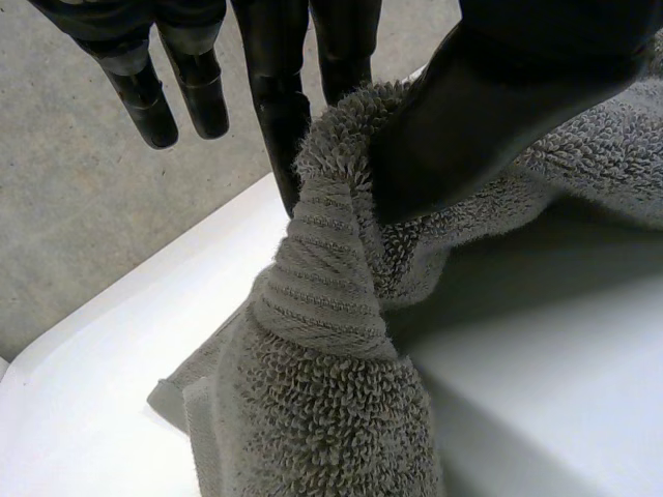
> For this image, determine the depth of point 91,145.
~60.8 cm
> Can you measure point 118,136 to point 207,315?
~39.7 cm
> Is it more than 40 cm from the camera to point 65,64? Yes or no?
yes
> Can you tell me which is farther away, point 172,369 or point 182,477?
point 172,369
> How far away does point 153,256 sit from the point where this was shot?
~67.2 cm
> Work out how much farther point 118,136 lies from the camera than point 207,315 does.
~23.8 cm
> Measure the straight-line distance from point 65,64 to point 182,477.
~60.2 cm
